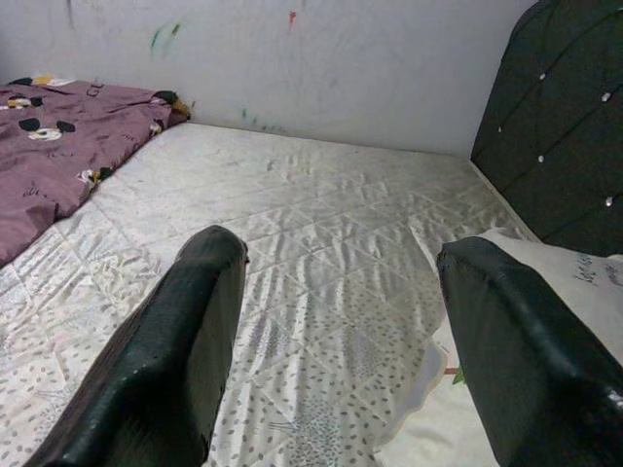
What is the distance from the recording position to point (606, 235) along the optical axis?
75.7cm

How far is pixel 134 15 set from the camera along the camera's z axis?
4.066 feet

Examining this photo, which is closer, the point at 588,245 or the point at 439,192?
the point at 588,245

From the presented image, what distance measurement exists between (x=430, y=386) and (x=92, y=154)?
0.974m

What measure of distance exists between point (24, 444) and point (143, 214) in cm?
49.5

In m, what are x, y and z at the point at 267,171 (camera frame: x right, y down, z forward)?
(-0.121, -0.160, 1.103)

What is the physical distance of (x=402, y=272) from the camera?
0.782m

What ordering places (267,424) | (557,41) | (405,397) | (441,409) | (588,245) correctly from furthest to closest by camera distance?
(557,41) > (588,245) > (405,397) > (267,424) > (441,409)

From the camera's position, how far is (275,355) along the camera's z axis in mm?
573

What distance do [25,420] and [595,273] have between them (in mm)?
770

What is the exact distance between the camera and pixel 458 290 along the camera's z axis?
0.095 meters

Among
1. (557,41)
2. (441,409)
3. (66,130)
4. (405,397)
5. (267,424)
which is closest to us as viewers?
(441,409)

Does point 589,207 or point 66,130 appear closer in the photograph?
point 589,207

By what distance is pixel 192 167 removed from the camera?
3.496 feet

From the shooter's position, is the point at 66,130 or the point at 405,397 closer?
the point at 405,397

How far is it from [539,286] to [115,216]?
0.883 meters

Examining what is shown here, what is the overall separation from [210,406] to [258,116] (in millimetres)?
1371

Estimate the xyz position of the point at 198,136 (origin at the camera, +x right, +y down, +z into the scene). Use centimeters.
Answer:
(-35.9, -29.6, 126.5)

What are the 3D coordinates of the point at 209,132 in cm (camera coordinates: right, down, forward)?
(-33.4, -32.0, 131.2)

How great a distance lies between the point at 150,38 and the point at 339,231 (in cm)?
93.0

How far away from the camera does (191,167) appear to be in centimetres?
106.5

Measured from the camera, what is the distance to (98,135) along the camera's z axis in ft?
3.656

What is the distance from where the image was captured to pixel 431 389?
0.446 metres
